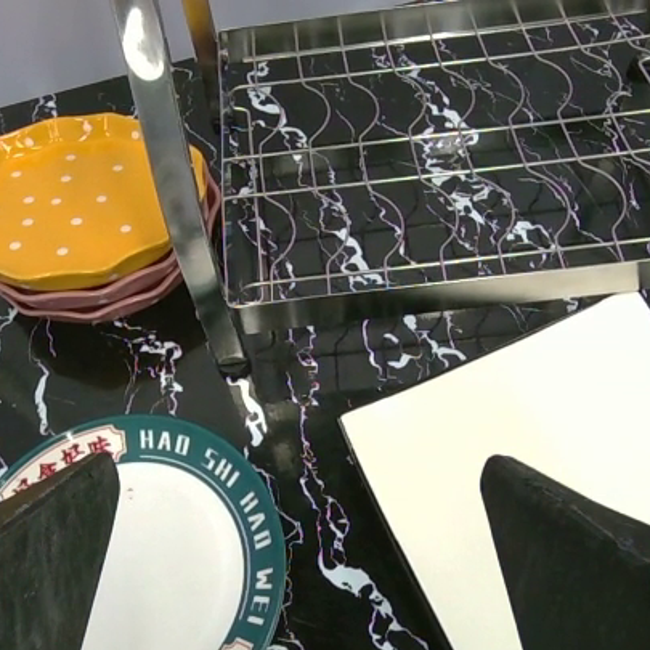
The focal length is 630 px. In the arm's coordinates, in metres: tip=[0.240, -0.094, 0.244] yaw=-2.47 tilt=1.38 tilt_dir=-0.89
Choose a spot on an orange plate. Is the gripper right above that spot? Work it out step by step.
Orange plate: at (48, 209)
Where the gripper would land: (344, 628)
Gap right in the image ≈ -0.213 m
Gap up in the image ≈ 0.288 m
Image right, in the arm's axes = (cos(yaw), sin(yaw)) = (cos(-2.47), sin(-2.47)) = (-0.783, -0.622)
Image up, in the arm's axes = (-sin(yaw), cos(yaw)) = (0.622, -0.783)
Move = gap right × image right + gap up × image up = -0.213 × (-0.783, -0.622) + 0.288 × (0.622, -0.783) = (0.346, -0.093) m
Target = tip + move = (0.240, -0.094) + (0.346, -0.093) = (0.586, -0.187) m
Distance to move = √(0.346² + (-0.093)²) = 0.358 m
Lined up (within 0.02 m)? 0.358 ≥ 0.02, so no
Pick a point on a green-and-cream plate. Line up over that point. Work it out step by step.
Green-and-cream plate: at (188, 601)
Where the gripper would land: (344, 628)
Gap right in the image ≈ -0.090 m
Gap up in the image ≈ 0.014 m
Image right, in the arm's axes = (cos(yaw), sin(yaw)) = (cos(-2.47), sin(-2.47)) = (-0.783, -0.622)
Image up, in the arm's axes = (-sin(yaw), cos(yaw)) = (0.622, -0.783)
Move = gap right × image right + gap up × image up = -0.090 × (-0.783, -0.622) + 0.014 × (0.622, -0.783) = (0.079, 0.045) m
Target = tip + move = (0.240, -0.094) + (0.079, 0.045) = (0.319, -0.049) m
Distance to move = √(0.079² + 0.045²) = 0.091 m
Lined up before the move (within 0.02 m)? 0.091 ≥ 0.02, so no
